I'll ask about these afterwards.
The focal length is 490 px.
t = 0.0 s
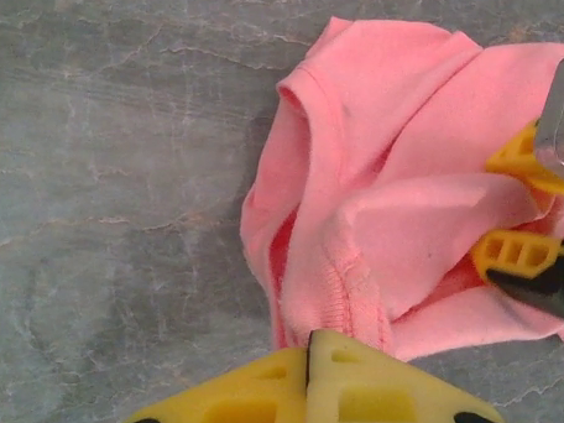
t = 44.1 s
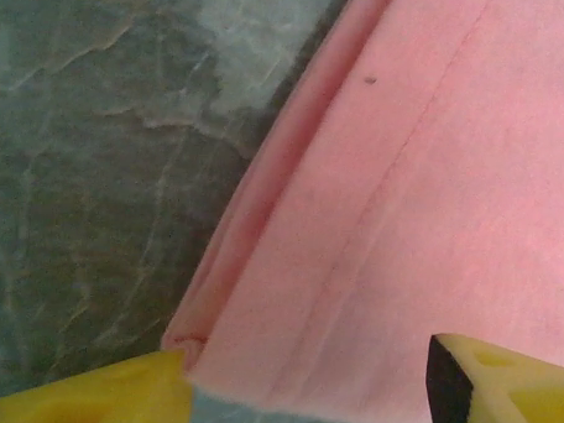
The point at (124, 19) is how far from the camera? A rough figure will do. 8 cm.
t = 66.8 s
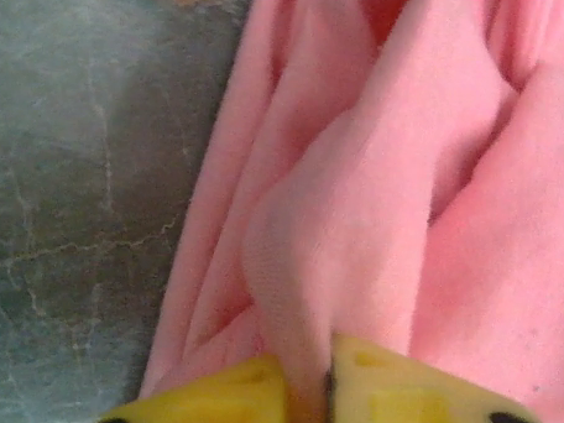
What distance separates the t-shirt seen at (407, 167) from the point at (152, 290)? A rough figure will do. 6 cm.
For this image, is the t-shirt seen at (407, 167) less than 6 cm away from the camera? No.
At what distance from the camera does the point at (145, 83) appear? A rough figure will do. 10 cm.
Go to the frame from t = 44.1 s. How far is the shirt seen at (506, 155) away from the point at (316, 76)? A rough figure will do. 5 cm.
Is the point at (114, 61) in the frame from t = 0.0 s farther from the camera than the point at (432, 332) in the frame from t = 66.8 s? Yes.
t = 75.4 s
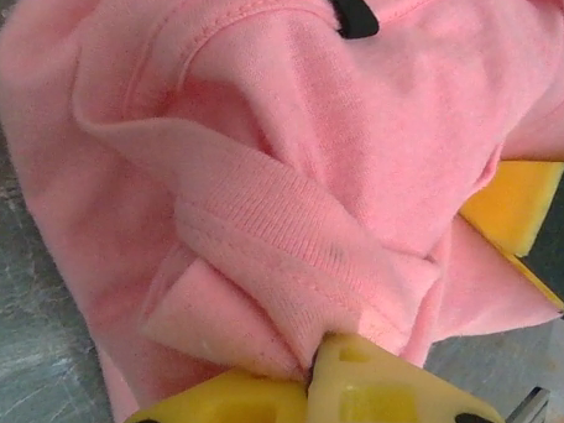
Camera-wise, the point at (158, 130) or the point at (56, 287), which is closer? The point at (158, 130).
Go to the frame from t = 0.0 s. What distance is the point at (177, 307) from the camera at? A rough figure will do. 28 cm.
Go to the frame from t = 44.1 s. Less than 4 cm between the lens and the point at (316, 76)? No.
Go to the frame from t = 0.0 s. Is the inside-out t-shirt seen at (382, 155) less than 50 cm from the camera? Yes.
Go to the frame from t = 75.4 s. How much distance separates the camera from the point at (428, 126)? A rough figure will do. 11 cm.
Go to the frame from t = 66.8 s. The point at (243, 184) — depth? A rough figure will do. 11 cm.
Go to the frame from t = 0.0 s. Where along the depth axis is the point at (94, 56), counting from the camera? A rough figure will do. 27 cm.
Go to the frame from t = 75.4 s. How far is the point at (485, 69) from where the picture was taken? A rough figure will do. 12 cm.
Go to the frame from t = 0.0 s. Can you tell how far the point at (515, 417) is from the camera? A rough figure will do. 32 cm.
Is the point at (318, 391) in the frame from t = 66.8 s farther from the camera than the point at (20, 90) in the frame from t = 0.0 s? No.
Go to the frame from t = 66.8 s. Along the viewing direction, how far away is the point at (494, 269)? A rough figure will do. 12 cm.
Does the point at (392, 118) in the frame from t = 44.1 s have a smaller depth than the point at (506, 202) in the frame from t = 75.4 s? Yes.
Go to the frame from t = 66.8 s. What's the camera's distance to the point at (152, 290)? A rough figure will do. 11 cm.
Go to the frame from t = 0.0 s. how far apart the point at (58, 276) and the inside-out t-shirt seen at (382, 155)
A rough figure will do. 18 cm.
